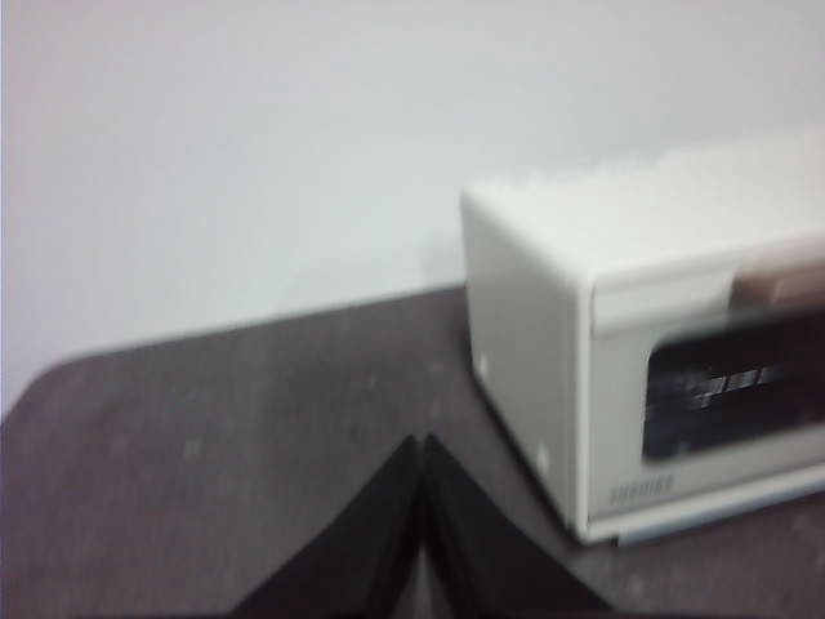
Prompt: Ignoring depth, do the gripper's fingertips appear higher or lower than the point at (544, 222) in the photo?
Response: lower

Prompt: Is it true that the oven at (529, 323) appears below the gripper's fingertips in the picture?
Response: no

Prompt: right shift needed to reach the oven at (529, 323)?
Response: yes

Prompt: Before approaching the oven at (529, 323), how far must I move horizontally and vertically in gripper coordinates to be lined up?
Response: right 6.3 cm / down 5.9 cm

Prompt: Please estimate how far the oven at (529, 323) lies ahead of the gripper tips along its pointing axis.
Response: approximately 22.0 cm

